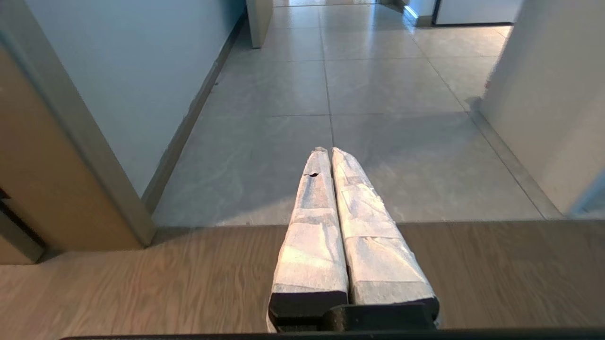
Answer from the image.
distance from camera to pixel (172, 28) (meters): 1.153
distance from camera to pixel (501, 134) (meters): 1.193
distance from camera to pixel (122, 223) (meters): 0.783
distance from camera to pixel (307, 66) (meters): 1.761
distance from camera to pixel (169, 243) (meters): 0.881
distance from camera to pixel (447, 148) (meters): 1.164
